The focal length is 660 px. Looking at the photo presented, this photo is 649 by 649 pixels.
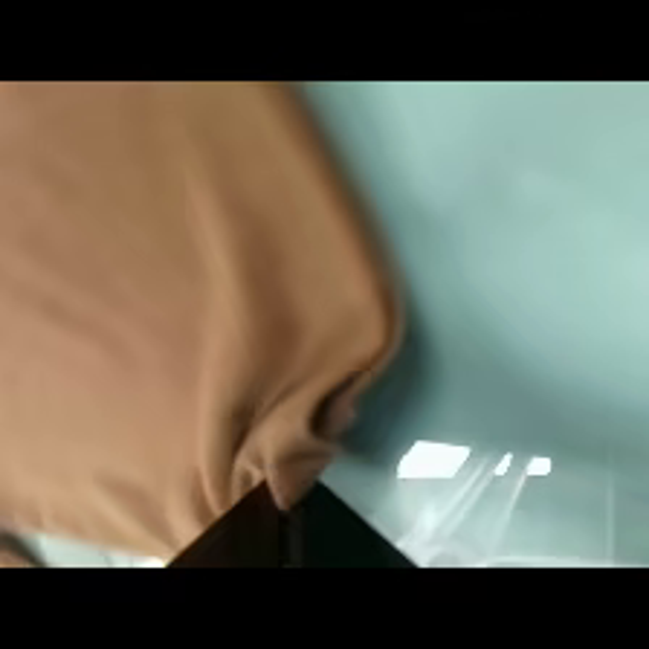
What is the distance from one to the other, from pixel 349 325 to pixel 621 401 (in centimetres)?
5.7

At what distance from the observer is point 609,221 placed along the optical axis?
0.348 ft

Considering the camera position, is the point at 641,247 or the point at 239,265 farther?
the point at 239,265

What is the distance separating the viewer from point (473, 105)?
109mm

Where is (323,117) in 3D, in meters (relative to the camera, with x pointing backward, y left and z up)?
(-0.129, -0.008, 0.047)

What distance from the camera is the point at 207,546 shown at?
140 millimetres

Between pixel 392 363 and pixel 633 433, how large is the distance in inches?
2.00

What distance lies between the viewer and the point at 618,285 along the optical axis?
0.111 meters

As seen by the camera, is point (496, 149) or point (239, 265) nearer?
point (496, 149)

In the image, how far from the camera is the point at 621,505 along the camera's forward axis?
0.445 ft

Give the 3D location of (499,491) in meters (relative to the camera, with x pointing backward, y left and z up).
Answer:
(-0.155, -0.051, -0.030)

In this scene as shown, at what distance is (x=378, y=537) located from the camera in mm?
145

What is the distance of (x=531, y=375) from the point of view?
13.2 centimetres

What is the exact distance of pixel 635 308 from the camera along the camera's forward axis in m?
0.111

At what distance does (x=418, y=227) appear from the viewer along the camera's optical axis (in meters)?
0.129

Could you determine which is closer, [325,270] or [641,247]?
[641,247]

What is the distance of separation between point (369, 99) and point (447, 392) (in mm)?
64

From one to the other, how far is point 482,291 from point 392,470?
2.53 inches

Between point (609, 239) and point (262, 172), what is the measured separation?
71mm

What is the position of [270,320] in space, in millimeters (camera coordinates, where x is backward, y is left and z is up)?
(-160, 3, 10)

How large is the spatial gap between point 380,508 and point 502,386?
0.063 m
